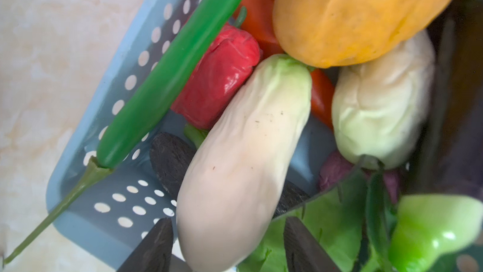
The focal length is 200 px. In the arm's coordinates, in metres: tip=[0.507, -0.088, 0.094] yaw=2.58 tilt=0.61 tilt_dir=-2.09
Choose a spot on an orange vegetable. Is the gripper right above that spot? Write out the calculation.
Orange vegetable: pixel (355, 1)
Spot straight below the gripper: (224, 231)
Error right in the picture ≈ 0.058 m
Error up in the picture ≈ 0.094 m
Picture right, in the arm's axes = (cos(yaw), sin(yaw)) = (cos(2.58), sin(2.58)) = (-0.846, 0.533)
Picture up, in the arm's axes = (-sin(yaw), cos(yaw)) = (-0.533, -0.846)
Move = error right · picture right + error up · picture up = 0.058 · (-0.846, 0.533) + 0.094 · (-0.533, -0.846) = (-0.099, -0.049) m
Target = tip + move = (0.507, -0.088) + (-0.099, -0.049) = (0.408, -0.137) m
Length of the move = √((-0.099)² + (-0.049)²) = 0.110 m
Lined up (within 0.02 m)? 0.110 ≥ 0.02, so no
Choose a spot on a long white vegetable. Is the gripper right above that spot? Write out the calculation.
Long white vegetable: pixel (240, 169)
Spot straight below the gripper: (224, 231)
Error right in the picture ≈ 0.008 m
Error up in the picture ≈ 0.027 m
Picture right, in the arm's axes = (cos(yaw), sin(yaw)) = (cos(2.58), sin(2.58)) = (-0.846, 0.533)
Picture up, in the arm's axes = (-sin(yaw), cos(yaw)) = (-0.533, -0.846)
Move = error right · picture right + error up · picture up = 0.008 · (-0.846, 0.533) + 0.027 · (-0.533, -0.846) = (-0.021, -0.019) m
Target = tip + move = (0.507, -0.088) + (-0.021, -0.019) = (0.486, -0.107) m
Length of the move = √((-0.021)² + (-0.019)²) = 0.028 m
Lined up (within 0.02 m)? 0.028 ≥ 0.02, so no
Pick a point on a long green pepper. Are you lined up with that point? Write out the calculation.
Long green pepper: pixel (178, 70)
Spot straight below the gripper: (224, 231)
Error right in the picture ≈ -0.019 m
Error up in the picture ≈ 0.068 m
Picture right, in the arm's axes = (cos(yaw), sin(yaw)) = (cos(2.58), sin(2.58)) = (-0.846, 0.533)
Picture up, in the arm's axes = (-sin(yaw), cos(yaw)) = (-0.533, -0.846)
Move = error right · picture right + error up · picture up = -0.019 · (-0.846, 0.533) + 0.068 · (-0.533, -0.846) = (-0.020, -0.068) m
Target = tip + move = (0.507, -0.088) + (-0.020, -0.068) = (0.487, -0.156) m
Length of the move = √((-0.020)² + (-0.068)²) = 0.071 m
Lined up (within 0.02 m)? 0.071 ≥ 0.02, so no
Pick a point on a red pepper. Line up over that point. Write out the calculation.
Red pepper: pixel (216, 79)
Spot straight below the gripper: (224, 231)
Error right in the picture ≈ -0.005 m
Error up in the picture ≈ 0.074 m
Picture right, in the arm's axes = (cos(yaw), sin(yaw)) = (cos(2.58), sin(2.58)) = (-0.846, 0.533)
Picture up, in the arm's axes = (-sin(yaw), cos(yaw)) = (-0.533, -0.846)
Move = error right · picture right + error up · picture up = -0.005 · (-0.846, 0.533) + 0.074 · (-0.533, -0.846) = (-0.035, -0.065) m
Target = tip + move = (0.507, -0.088) + (-0.035, -0.065) = (0.472, -0.153) m
Length of the move = √((-0.035)² + (-0.065)²) = 0.074 m
Lined up already (within 0.02 m)? 0.074 ≥ 0.02, so no
